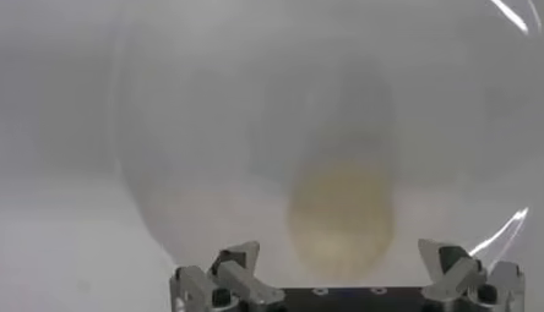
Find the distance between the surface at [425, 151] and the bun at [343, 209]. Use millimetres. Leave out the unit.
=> 77
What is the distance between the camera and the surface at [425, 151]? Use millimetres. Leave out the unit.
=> 298
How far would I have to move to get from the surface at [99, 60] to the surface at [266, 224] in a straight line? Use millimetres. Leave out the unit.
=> 160
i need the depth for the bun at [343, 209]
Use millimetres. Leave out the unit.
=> 298
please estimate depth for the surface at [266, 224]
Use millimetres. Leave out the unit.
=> 297
